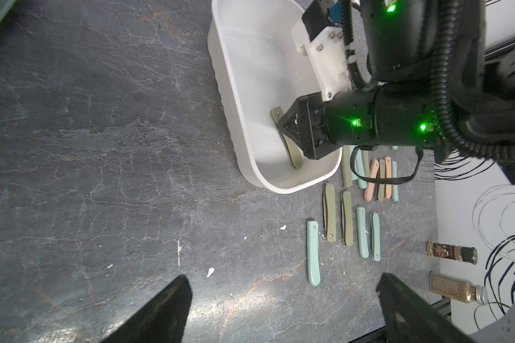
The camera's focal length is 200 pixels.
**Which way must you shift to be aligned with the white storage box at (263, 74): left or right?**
To reach the white storage box at (263, 74), the hand has to go left.

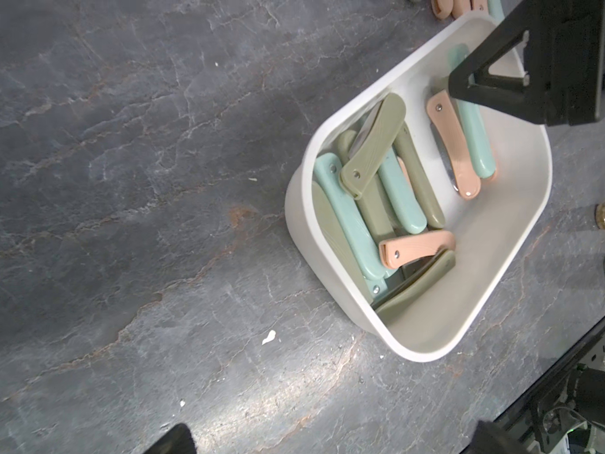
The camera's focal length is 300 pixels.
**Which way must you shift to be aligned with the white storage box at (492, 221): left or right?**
To reach the white storage box at (492, 221), the hand has to go right.

